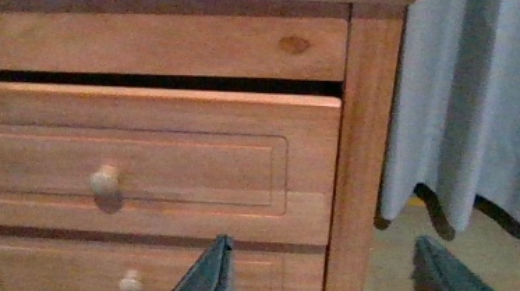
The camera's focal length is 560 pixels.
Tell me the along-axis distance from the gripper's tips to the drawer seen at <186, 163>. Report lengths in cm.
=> 31.6 centimetres more.
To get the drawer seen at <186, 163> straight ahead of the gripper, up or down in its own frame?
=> The gripper should go down.
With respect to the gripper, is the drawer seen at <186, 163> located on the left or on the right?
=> left
